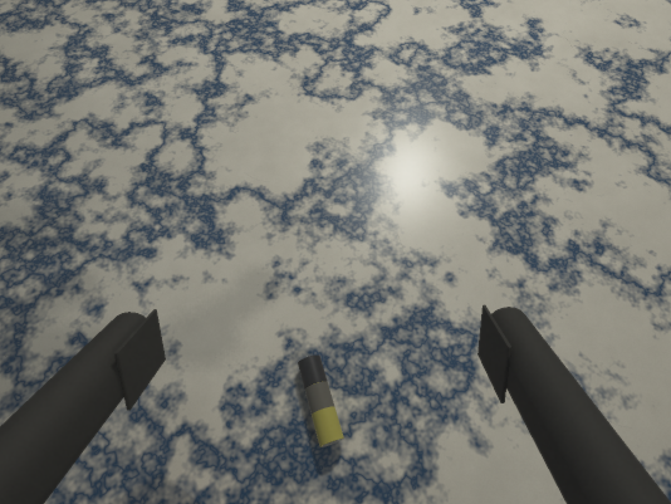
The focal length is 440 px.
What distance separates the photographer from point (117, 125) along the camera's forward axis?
378 mm

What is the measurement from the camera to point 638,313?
0.288m

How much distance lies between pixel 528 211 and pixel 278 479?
0.829 ft

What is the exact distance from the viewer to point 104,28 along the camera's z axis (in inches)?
17.30

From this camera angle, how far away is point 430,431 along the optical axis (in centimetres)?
25.7

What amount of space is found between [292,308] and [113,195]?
16.8cm

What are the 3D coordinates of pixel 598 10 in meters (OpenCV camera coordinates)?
(0.280, -0.257, 0.448)

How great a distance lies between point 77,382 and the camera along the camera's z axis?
10.1cm

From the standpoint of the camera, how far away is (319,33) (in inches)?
17.06

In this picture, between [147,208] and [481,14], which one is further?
[481,14]

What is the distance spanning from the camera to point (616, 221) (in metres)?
0.323

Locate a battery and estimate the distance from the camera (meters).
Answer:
(321, 401), 0.254 meters

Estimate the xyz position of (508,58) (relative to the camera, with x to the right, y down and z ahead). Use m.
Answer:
(0.167, -0.187, 0.413)

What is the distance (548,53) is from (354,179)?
0.246 m

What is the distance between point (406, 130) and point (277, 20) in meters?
0.189

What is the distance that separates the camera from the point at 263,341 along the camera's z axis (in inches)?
11.27

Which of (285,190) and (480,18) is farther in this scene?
(480,18)

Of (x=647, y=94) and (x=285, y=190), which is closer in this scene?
(x=285, y=190)
